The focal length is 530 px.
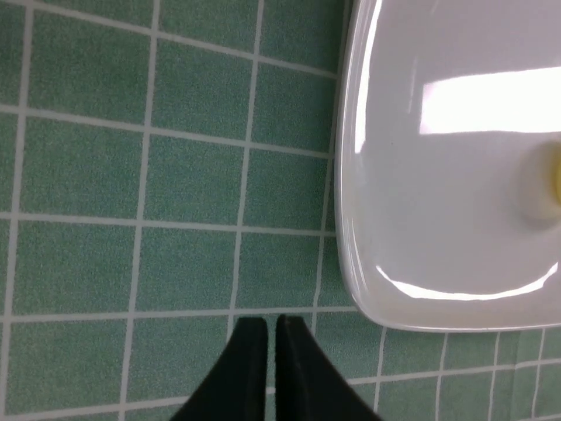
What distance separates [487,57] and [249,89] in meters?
0.15

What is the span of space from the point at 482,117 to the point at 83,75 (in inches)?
8.70

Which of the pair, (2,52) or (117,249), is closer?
(2,52)

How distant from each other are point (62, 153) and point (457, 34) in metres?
0.22

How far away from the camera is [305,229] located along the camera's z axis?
0.27 metres

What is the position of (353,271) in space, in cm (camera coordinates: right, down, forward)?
(3.6, 3.0, 26.5)

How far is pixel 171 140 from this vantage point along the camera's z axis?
9.04 inches

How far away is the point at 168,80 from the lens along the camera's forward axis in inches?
8.93

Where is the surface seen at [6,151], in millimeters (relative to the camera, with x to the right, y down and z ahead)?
(-104, -23, 197)

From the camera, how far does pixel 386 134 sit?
0.915 ft

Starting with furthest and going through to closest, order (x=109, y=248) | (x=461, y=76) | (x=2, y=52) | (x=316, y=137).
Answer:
(x=461, y=76)
(x=316, y=137)
(x=109, y=248)
(x=2, y=52)

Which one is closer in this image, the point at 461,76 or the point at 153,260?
the point at 153,260

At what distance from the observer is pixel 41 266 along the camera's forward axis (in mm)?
206

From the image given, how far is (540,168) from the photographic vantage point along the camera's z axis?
341mm

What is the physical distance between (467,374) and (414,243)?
10.2 centimetres

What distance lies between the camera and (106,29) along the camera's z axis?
0.696ft

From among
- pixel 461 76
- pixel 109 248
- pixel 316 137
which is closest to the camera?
pixel 109 248

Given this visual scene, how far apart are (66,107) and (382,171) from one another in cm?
15.7

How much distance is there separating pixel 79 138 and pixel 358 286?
0.492ft

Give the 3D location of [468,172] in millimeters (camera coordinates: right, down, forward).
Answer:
(108, -22, 311)

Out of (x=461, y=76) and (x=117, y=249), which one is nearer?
(x=117, y=249)

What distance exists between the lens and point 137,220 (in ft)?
0.74

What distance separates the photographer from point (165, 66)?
226 mm
